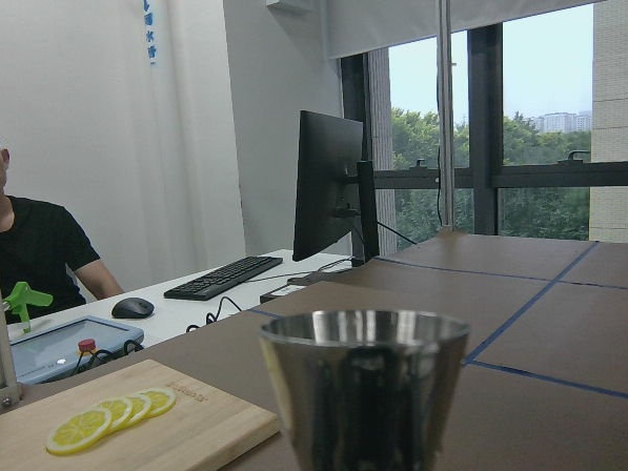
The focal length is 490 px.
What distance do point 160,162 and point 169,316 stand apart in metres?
1.628

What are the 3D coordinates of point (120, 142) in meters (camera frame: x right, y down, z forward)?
(-1.068, -0.514, 2.715)

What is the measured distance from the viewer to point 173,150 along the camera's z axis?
2.595 meters

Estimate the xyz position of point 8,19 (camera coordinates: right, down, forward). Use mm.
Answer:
(-1410, -1000, 2266)

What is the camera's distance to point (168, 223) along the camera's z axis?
265.8 centimetres

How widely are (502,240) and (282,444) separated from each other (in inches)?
39.97

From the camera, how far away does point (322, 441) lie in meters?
0.227

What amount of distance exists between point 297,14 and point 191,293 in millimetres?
2080

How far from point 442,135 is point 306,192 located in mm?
545

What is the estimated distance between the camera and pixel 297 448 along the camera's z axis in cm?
23.9

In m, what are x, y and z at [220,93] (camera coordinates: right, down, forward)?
(-0.471, -0.718, 2.472)

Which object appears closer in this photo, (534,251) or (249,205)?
(534,251)

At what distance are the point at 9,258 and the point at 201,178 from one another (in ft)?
4.276

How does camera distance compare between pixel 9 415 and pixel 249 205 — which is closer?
pixel 9 415

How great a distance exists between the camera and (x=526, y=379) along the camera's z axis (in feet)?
1.768

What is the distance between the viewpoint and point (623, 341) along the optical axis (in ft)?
2.031

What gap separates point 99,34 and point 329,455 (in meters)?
2.888

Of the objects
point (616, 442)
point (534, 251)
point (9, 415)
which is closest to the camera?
point (616, 442)

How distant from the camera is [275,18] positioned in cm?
267.0

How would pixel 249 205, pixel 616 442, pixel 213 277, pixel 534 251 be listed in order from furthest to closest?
pixel 249 205
pixel 213 277
pixel 534 251
pixel 616 442

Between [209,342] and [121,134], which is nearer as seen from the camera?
[209,342]

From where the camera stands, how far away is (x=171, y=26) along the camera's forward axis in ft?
8.357

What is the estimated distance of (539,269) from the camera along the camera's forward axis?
977 mm
